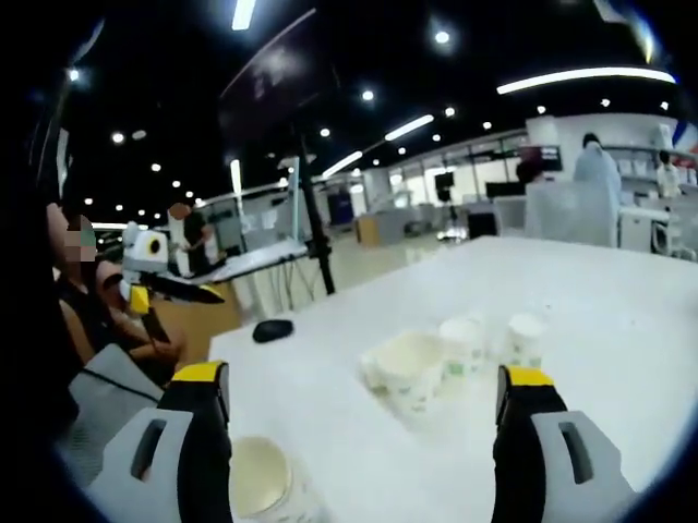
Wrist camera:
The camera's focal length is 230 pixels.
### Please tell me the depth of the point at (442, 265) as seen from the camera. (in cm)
The image puts the point at (442, 265) at a depth of 74.0 centimetres.

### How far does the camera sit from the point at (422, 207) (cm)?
The point at (422, 207) lies at roughly 561.6 centimetres from the camera.

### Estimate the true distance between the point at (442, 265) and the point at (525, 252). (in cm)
Straight-line distance, the point at (442, 265) to the point at (525, 252): 33.2 centimetres.

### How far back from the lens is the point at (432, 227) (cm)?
From the viewpoint of this photo, the point at (432, 227) is 570.2 centimetres away.

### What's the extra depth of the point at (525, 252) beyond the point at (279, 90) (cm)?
Along the optical axis, the point at (525, 252) is offset behind the point at (279, 90) by 19.5 centimetres.

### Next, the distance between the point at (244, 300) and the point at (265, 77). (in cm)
The straight-line distance between the point at (244, 300) and the point at (265, 77) is 193.4 centimetres.

